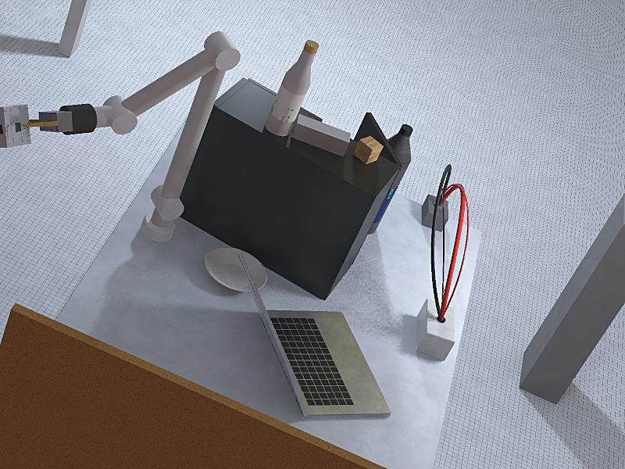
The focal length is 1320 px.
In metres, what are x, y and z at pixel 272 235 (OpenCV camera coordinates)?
(-0.094, 0.003, 3.075)

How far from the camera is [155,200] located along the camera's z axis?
118.44 inches

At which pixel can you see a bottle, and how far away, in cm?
(291,92), 290.8 cm

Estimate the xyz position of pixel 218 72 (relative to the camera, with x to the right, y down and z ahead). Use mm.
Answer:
(-199, -343, 2788)

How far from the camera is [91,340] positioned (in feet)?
7.368

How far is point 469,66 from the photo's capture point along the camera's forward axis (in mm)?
6003

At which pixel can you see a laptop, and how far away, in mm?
(321, 362), 2910 mm

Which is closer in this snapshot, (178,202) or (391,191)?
(178,202)

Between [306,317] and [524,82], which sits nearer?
[306,317]

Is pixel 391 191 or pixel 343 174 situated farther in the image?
pixel 391 191

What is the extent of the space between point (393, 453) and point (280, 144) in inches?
28.67

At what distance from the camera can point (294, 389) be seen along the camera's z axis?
8.822ft

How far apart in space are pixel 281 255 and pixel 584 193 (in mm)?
2672

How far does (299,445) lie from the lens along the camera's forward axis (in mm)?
2254

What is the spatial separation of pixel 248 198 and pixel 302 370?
444 mm

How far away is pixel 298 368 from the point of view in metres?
2.867

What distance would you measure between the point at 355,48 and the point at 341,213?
2864 mm

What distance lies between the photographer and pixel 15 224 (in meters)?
4.018

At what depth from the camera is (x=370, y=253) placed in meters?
3.322
